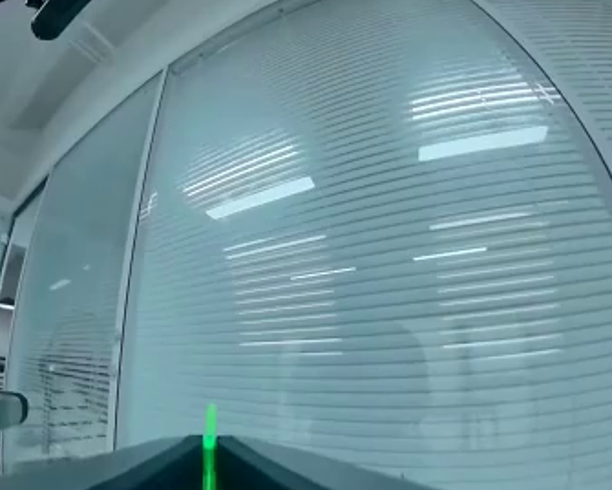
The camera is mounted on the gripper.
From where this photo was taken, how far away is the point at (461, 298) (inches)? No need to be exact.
approx. 17 in
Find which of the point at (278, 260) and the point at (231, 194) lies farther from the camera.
the point at (231, 194)
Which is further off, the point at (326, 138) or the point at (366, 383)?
the point at (326, 138)
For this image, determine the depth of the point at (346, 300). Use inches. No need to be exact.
approx. 19 in
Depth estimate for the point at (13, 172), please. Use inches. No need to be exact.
approx. 61 in
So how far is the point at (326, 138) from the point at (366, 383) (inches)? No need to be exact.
approx. 19 in
